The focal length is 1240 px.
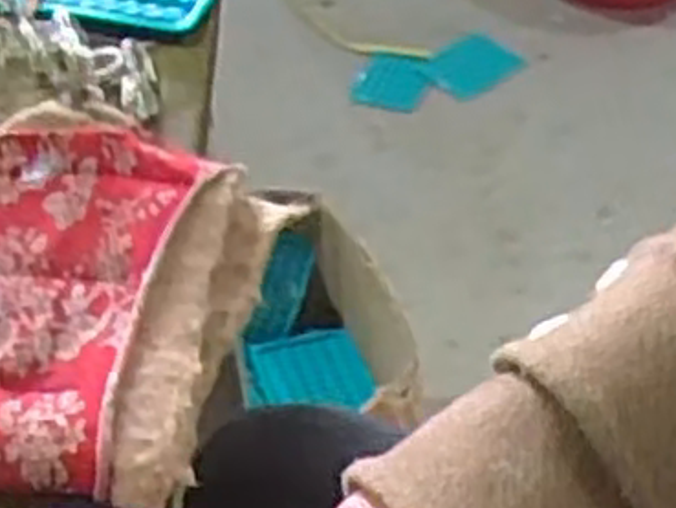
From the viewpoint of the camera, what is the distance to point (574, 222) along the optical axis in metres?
1.514

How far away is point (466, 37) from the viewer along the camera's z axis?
5.722ft

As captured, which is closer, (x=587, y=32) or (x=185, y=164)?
(x=185, y=164)

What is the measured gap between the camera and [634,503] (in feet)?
0.872

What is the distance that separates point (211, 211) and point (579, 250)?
1.071 m

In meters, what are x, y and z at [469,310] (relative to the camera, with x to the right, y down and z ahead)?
(0.150, 0.065, 1.411)

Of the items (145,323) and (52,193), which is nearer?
(145,323)

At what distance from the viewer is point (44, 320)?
0.432 m

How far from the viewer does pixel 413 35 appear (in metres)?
1.798

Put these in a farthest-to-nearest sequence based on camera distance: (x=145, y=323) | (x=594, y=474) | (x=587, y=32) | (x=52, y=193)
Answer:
(x=587, y=32), (x=52, y=193), (x=145, y=323), (x=594, y=474)

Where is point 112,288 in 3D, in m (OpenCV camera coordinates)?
(-0.080, 0.012, 0.439)

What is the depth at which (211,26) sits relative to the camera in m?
0.572

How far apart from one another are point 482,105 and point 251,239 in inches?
47.75

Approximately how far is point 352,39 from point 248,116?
25.3 centimetres

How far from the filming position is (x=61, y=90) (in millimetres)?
519

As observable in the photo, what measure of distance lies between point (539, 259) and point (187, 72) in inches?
38.36

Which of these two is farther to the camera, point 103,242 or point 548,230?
point 548,230

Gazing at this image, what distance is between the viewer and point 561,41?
172.6cm

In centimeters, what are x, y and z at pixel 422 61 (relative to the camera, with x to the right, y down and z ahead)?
(11.5, -26.3, 172.7)

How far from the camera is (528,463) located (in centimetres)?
26.7

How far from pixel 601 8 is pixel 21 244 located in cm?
142.1

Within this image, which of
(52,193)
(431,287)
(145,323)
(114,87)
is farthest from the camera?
(431,287)

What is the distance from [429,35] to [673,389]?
1541 mm
